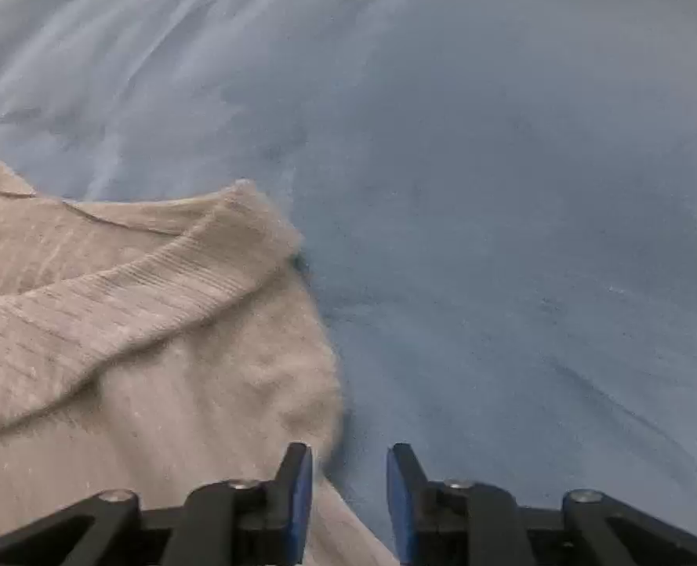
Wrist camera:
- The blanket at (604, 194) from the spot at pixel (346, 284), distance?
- 5.5 inches
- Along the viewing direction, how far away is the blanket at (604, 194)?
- 10.8 inches
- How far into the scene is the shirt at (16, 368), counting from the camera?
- 9.9 inches
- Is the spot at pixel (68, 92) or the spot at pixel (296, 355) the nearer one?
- The spot at pixel (296, 355)
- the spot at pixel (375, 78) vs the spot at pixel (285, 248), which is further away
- The spot at pixel (375, 78)
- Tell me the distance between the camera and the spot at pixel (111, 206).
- 11.6 inches
